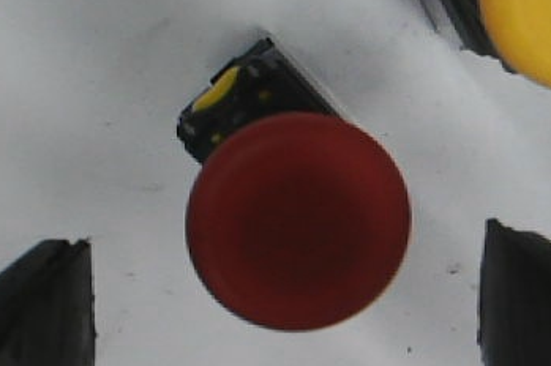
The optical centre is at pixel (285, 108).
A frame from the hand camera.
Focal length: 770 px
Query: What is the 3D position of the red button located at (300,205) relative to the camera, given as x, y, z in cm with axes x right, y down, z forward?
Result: (0.3, 1.6, 12.8)
